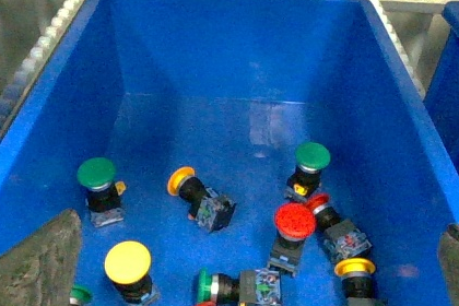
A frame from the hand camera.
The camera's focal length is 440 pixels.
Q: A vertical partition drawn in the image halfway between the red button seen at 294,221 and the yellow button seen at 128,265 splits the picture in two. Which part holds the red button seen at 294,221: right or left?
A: right
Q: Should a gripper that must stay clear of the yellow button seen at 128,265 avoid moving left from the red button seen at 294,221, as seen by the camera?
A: yes
